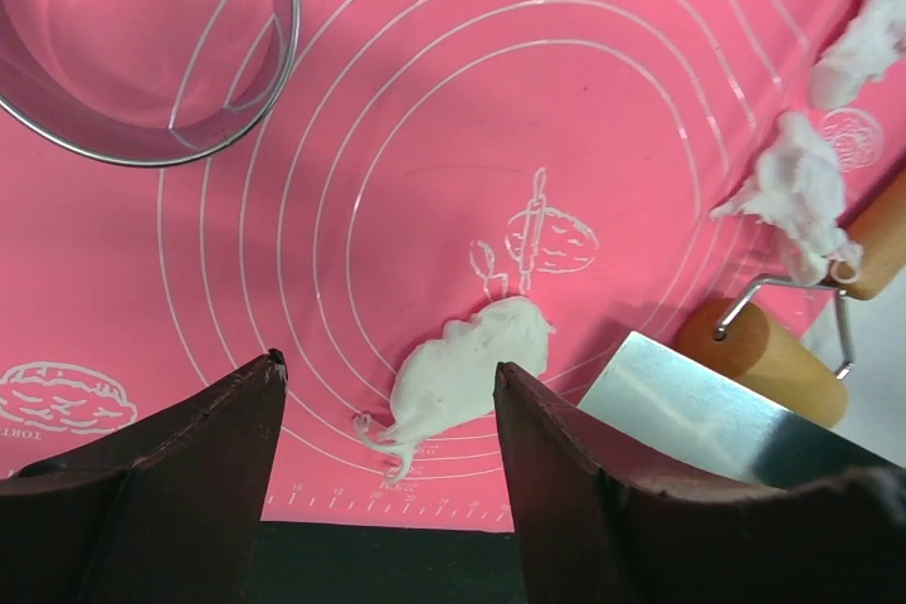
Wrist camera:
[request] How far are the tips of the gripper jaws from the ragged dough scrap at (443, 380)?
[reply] Roughly 7.6 cm.
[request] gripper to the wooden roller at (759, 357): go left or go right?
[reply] Right.
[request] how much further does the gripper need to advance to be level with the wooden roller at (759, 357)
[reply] Roughly 4.8 cm.
